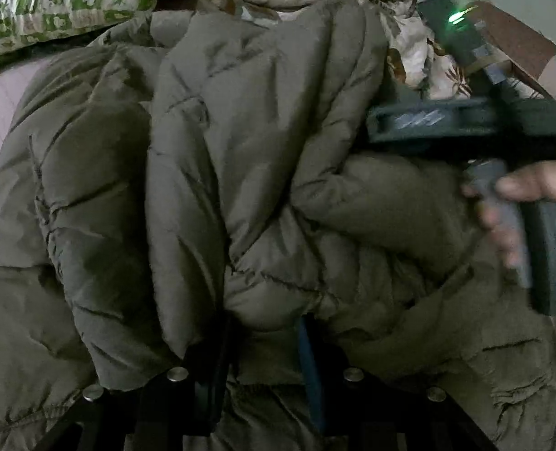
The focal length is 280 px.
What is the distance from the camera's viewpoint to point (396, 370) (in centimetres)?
9.8

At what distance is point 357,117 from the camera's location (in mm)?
99

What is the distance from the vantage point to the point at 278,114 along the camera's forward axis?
0.092 metres

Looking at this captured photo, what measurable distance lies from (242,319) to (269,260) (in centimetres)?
2.5

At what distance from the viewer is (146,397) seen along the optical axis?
58 mm

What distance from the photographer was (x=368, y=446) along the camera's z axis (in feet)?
0.149

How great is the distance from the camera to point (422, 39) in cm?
48.7

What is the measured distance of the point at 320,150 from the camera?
10.1cm

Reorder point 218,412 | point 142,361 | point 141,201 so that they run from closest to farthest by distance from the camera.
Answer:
point 218,412
point 142,361
point 141,201

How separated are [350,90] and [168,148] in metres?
0.073

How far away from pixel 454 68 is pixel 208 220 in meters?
0.822

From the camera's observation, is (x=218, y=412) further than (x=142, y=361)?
No

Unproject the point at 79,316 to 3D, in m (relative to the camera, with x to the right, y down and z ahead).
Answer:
(-0.074, 0.033, 0.080)

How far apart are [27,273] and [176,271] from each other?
0.075 metres

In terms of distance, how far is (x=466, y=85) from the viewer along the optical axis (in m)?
0.570

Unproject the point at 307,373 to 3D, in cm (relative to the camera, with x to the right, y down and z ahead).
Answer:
(1.0, 4.8, 8.1)

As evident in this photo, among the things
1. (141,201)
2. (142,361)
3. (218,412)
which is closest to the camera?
(218,412)

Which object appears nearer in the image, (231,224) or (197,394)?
(197,394)

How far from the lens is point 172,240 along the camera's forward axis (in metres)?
0.095

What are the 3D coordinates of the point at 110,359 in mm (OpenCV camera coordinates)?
(-62, 48, 80)

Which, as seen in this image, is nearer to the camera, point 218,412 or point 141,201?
point 218,412
